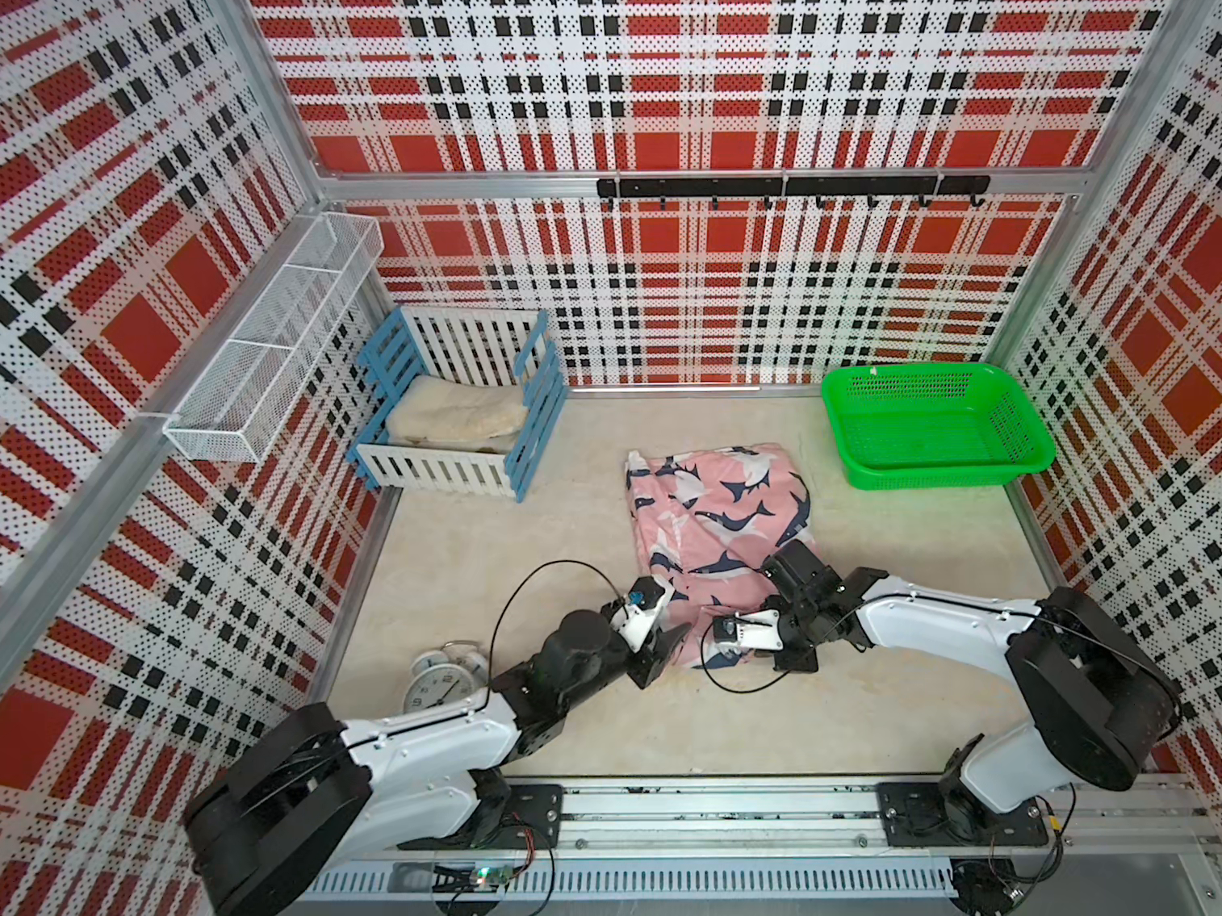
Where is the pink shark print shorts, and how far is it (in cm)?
(707, 524), 103.2 cm
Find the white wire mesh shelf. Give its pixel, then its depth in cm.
(240, 399), 70.5 cm
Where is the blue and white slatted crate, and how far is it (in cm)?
(458, 397), 117.5 cm
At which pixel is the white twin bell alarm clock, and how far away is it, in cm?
(446, 675), 83.2 cm
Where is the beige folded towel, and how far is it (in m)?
(428, 410), 1.140 m
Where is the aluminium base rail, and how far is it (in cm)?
(574, 846), 73.1 cm
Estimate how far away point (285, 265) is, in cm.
80.5
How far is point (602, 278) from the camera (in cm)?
109.0
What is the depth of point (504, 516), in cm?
105.2
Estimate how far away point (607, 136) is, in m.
0.875
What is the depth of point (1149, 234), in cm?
83.2
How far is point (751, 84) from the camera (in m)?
0.819
